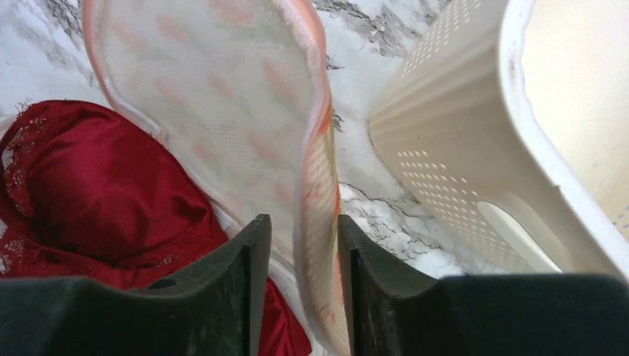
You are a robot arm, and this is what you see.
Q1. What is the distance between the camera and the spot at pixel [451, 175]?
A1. 190 millimeters.

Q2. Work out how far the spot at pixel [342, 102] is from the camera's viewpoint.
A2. Roughly 292 millimeters from the viewpoint.

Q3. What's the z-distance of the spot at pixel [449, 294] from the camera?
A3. Approximately 34 millimeters.

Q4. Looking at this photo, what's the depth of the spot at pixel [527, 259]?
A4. Depth: 179 millimeters.

